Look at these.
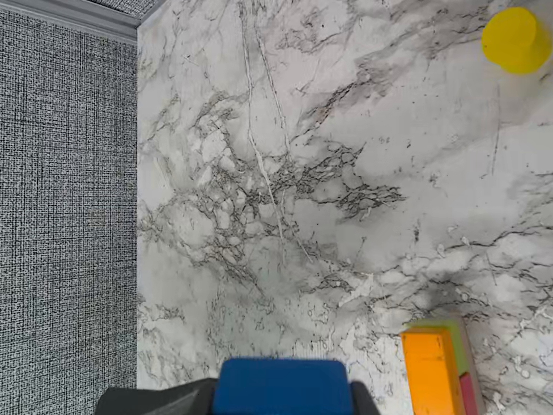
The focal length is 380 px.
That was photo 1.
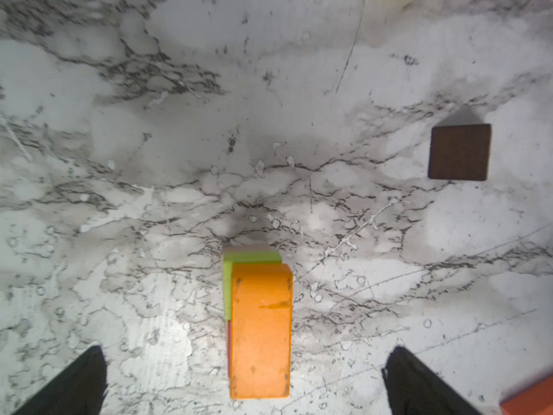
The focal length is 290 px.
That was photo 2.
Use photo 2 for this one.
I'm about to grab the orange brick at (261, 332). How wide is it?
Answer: 0.028 m
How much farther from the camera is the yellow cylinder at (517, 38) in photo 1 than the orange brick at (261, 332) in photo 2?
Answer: 0.081 m
